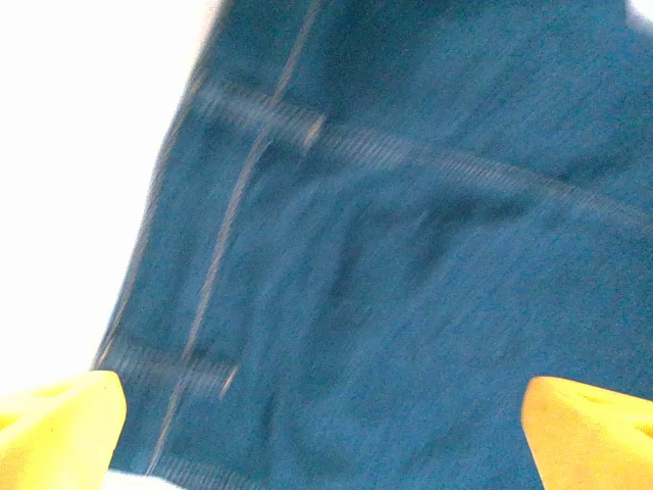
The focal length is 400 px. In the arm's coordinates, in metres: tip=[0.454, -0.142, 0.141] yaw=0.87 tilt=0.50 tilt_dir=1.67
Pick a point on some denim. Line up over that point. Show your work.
Denim: at (398, 227)
Spot straight below the gripper: (240, 291)
Offset right in the picture ≈ 0.089 m
Offset up in the picture ≈ 0.033 m
Picture right, in the arm's axes = (cos(yaw), sin(yaw)) = (cos(0.87), sin(0.87)) = (0.645, 0.764)
Picture up, in the arm's axes = (-sin(yaw), cos(yaw)) = (-0.764, 0.645)
Move = offset right × picture right + offset up × picture up = 0.089 × (0.645, 0.764) + 0.033 × (-0.764, 0.645) = (0.032, 0.089) m
Target = tip + move = (0.454, -0.142) + (0.032, 0.089) = (0.486, -0.053) m
Length of the move = √(0.032² + 0.089²) = 0.095 m
Lined up before the move (within 0.02 m)? 0.095 ≥ 0.02, so no
